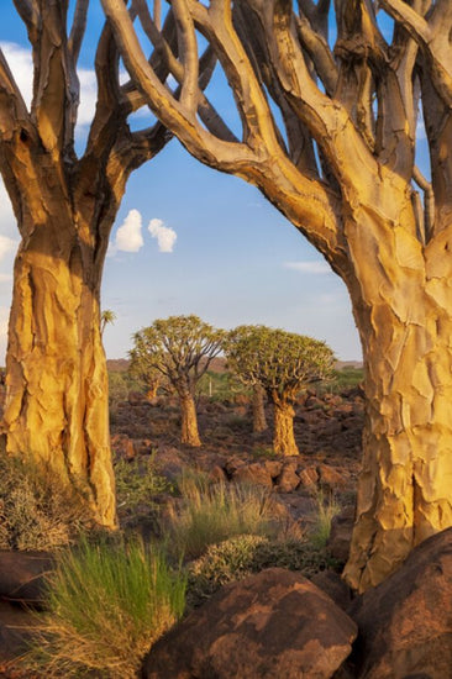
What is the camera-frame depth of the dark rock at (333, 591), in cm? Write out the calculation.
Edge pixels: (314, 575), (349, 607)
True size across the line of sight ≈ 35.5 cm
Size in pixels = sqrt((349 - 314)^2 + (607 - 575)^2) = 47 px
Focal length ≈ 720 px
Distance from the camera = focal length * true size / size in pixels = 720 * 35.5 / 47 = 543.8 cm
